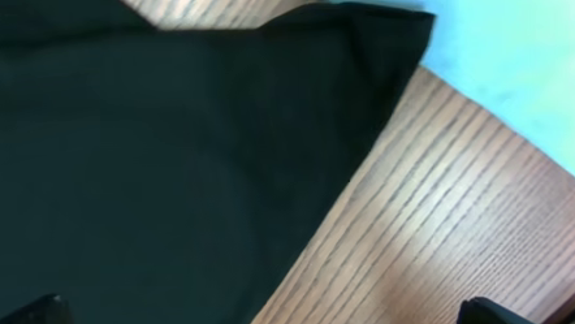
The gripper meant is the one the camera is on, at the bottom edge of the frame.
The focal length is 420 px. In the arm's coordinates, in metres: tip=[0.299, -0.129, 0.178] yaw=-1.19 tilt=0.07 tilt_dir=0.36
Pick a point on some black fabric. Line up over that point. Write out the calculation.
Black fabric: pixel (106, 160)
Spot straight below the gripper: (264, 117)
Error right in the image ≈ -0.105 m
Error up in the image ≈ -0.031 m
Image right, in the arm's axes = (cos(yaw), sin(yaw)) = (cos(-1.19), sin(-1.19)) = (0.372, -0.928)
Image up, in the arm's axes = (-sin(yaw), cos(yaw)) = (0.928, 0.372)
Move = error right × image right + error up × image up = -0.105 × (0.372, -0.928) + (-0.031) × (0.928, 0.372) = (-0.068, 0.086) m
New position = tip + move = (0.299, -0.129) + (-0.068, 0.086) = (0.231, -0.043) m
Distance to move = √((-0.068)² + 0.086²) = 0.110 m
Already lined up (within 0.02 m)? 0.110 ≥ 0.02, so no
